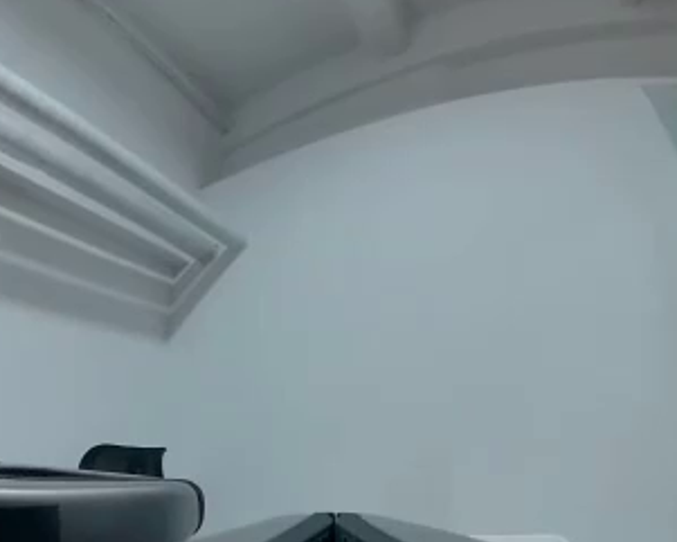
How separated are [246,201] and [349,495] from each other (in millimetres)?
1446

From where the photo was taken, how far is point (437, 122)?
57.30 inches

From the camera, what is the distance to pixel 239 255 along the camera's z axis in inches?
64.04

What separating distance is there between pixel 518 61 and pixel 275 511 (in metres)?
2.473

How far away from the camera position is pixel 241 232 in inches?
66.05

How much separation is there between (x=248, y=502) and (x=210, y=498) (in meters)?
0.216

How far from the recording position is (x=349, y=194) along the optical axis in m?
1.487

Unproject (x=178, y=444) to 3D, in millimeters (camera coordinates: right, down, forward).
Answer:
(-766, 790, 1378)

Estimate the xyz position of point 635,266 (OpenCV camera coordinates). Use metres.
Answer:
(0.981, -0.059, 0.933)

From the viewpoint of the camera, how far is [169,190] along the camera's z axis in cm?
125.0

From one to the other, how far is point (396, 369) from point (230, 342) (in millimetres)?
765

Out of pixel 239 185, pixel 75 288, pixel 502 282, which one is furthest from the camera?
pixel 239 185

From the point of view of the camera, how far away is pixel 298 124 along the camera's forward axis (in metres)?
2.026

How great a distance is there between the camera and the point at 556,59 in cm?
157.7

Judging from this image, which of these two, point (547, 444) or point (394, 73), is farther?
point (394, 73)

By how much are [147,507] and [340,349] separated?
1.167m

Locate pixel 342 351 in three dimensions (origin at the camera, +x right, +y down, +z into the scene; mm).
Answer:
(16, 298, 1231)

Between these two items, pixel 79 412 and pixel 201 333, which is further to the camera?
pixel 201 333

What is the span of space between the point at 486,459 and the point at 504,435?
9.7 centimetres

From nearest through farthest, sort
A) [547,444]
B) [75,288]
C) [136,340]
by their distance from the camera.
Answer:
[547,444] < [75,288] < [136,340]

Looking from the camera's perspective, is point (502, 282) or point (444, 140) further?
point (444, 140)

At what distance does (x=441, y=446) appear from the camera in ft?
3.185

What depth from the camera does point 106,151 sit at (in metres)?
1.019
